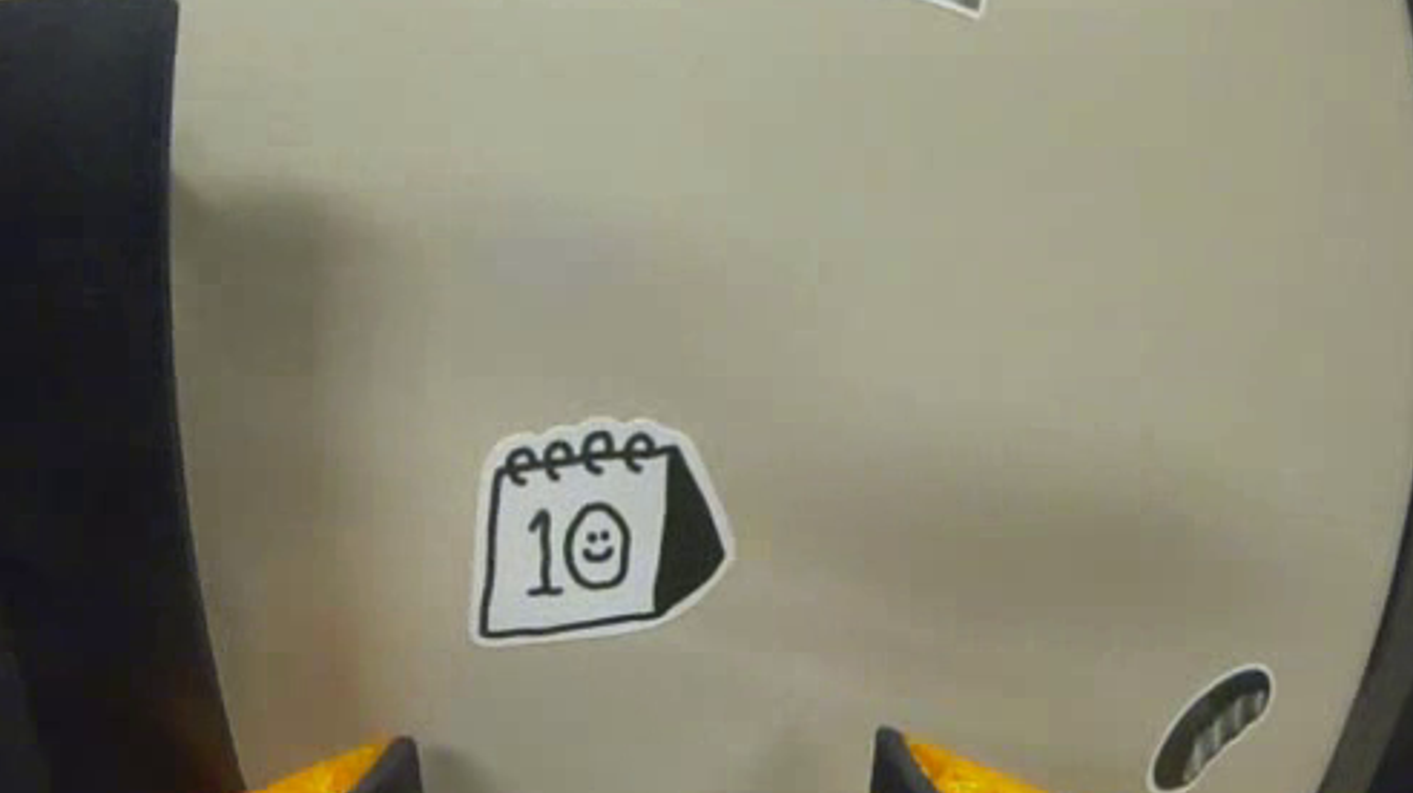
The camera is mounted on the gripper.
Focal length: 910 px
<question>Ignore everything else; how wide is the little calendar? (in inches)</question>
<answer>1.7in</answer>
<question>i need the depth for the cabinet door
(in inches)</question>
<answer>6.2in</answer>
<question>If you stretched a string from the little calendar near column 593, row 535 straight to the cabinet door near column 693, row 271, how long would it be? (in inches)</question>
<answer>2.2in</answer>
<question>Depth to the little calendar, please. (in inches)</question>
<answer>6.3in</answer>
